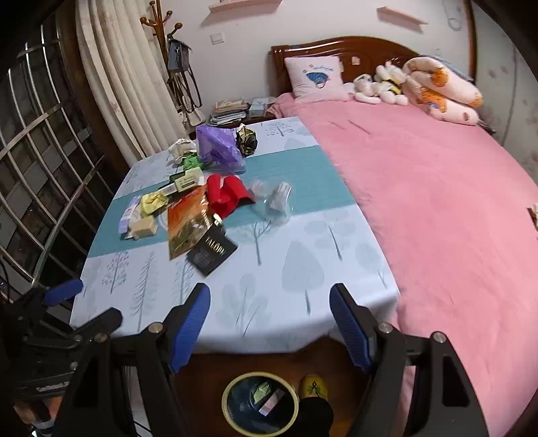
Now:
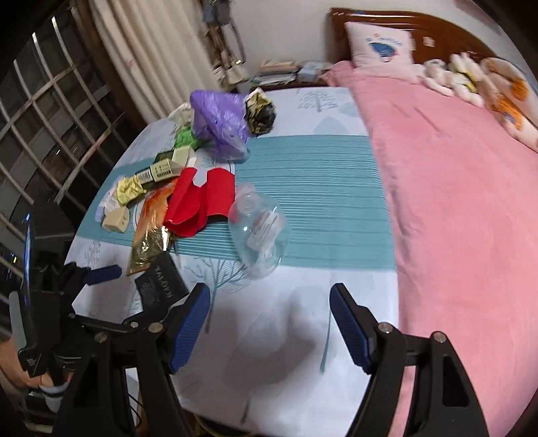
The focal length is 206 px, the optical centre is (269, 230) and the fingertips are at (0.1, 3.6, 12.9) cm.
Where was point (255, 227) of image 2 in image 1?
[274, 195]
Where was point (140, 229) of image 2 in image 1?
[176, 224]
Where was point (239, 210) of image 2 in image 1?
[256, 194]
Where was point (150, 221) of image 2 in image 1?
[191, 212]
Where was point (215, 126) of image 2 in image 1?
[226, 148]
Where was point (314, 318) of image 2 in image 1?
[323, 234]
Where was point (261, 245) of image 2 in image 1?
[280, 204]
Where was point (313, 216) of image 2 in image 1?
[301, 190]
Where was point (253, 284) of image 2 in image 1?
[280, 229]
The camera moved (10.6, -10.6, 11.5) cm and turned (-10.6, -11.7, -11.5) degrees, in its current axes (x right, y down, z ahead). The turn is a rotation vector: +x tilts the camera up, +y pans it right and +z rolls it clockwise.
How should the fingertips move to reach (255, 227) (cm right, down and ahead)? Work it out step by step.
Same point in image 1: (274, 195)
Lens distortion: small
Corrected for the turn = (274, 195) rotated by (10.6, 11.7, 11.5) degrees = (330, 159)
Shift in x = 330 - 255 = 75 px
Pixels from centre = 330 - 269 = 61 px
Depth = (focal length * move right - pixels from centre * move ahead) / shift = (206 * 10.6 - 61 * 11.5) / 75 = (2183.6 - 701.5) / 75 = 1482.1 / 75 = 19.8 cm
Right of the camera = (x - centre x) * depth / focal length = (255 - 269) * 19.8 / 206 = -1.3 cm
Down from the camera = (y - centre y) * depth / focal length = (227 - 230) * 19.8 / 206 = -0.3 cm
Offset = (right, down, depth) - fingertips = (-1.3, -0.3, 19.8) - (0.1, 3.6, 12.9) = (-1.4, -3.9, 6.9) cm
Between the fingers? no
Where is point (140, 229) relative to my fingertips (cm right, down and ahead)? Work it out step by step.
Same point in image 1: (176, 224)
Lens distortion: too large to triangulate
Estimated depth ~ 26.8 cm
Right of the camera ~ -19.6 cm
Down from the camera ~ -0.2 cm
Offset = (right, down, depth) - fingertips = (-19.6, -0.2, 26.8) - (0.1, 3.6, 12.9) = (-19.7, -3.8, 13.9) cm
Between the fingers? no
